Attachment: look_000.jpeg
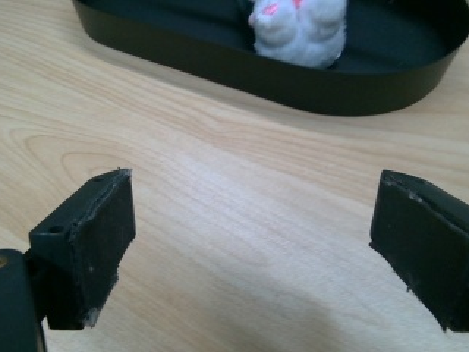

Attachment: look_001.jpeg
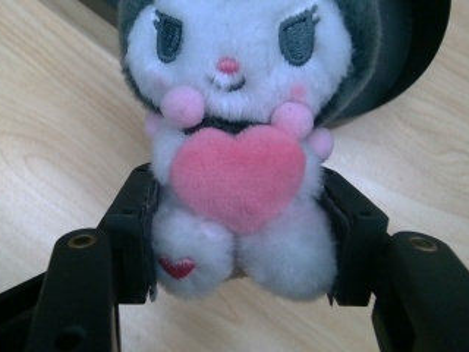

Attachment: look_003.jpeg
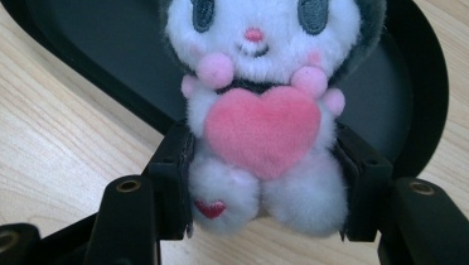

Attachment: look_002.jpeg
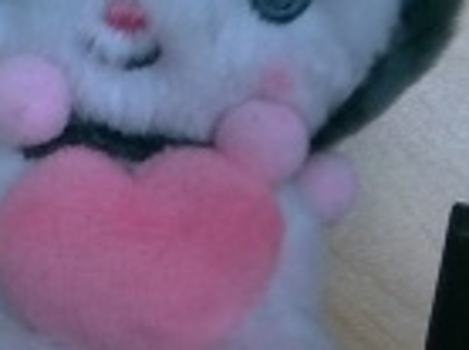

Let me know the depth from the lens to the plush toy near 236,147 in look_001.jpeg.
6.1 cm
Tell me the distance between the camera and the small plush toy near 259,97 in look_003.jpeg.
6.3 cm
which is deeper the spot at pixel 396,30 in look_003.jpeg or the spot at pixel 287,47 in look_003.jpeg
the spot at pixel 396,30 in look_003.jpeg
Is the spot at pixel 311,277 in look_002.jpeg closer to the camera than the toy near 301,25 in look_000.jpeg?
yep
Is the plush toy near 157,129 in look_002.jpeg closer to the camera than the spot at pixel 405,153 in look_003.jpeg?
yep
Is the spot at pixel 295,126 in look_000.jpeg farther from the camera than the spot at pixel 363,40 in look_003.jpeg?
yep
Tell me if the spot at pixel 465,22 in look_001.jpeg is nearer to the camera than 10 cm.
nope
